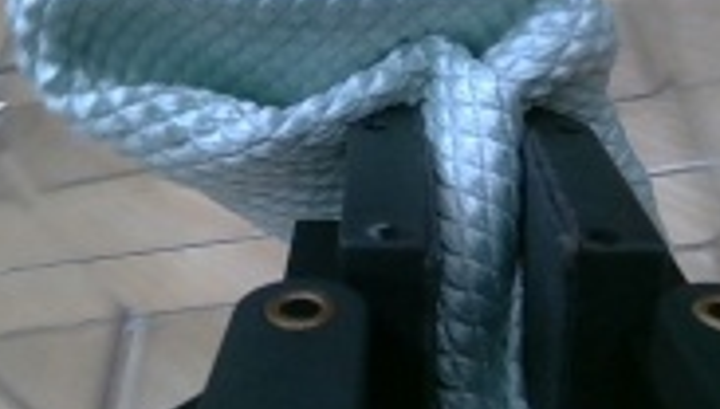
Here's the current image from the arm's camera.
[request] Report the depth value at the spot at (580, 230). Spell it out.
[reply] three inches
[request] Report the depth value at the spot at (572, 202). Spell it out.
[reply] three inches
[request] Report the depth value at the spot at (179, 395). Spell it out.
[reply] nine inches
